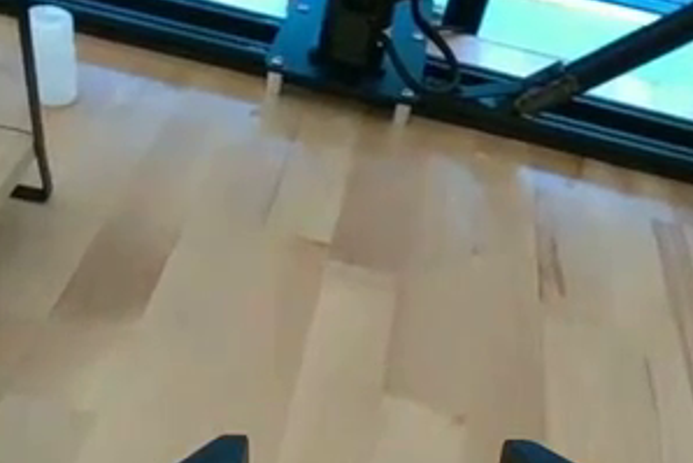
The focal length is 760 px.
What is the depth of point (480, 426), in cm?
41.2
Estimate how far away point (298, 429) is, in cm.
39.1
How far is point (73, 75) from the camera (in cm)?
54.5
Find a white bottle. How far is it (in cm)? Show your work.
Position in the image: (52, 22)
Opposite edges: (49, 4), (61, 106)
Size in pixels = sqrt((61 - 49)^2 + (106 - 4)^2) = 103 px
Real size ≈ 6.8 cm
Depth = focal length * real size / size in pixels = 760 * 6.8 / 103 = 50.2 cm
